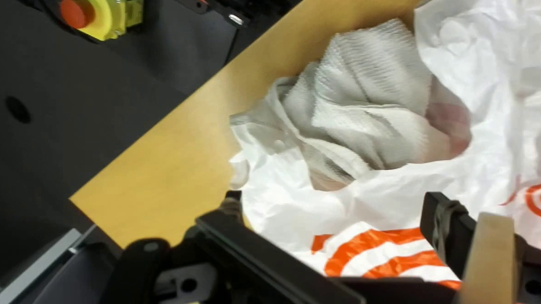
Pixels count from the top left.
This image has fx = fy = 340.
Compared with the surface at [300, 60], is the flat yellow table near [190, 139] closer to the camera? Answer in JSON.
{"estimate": false}
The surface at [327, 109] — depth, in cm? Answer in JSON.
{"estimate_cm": 37.2}
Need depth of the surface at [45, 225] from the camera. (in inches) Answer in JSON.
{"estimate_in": 127.9}
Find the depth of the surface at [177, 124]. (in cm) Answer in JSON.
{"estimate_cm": 55.2}
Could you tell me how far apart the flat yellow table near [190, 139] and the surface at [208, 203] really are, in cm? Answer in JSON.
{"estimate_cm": 14.0}
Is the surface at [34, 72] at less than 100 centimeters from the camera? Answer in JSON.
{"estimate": false}
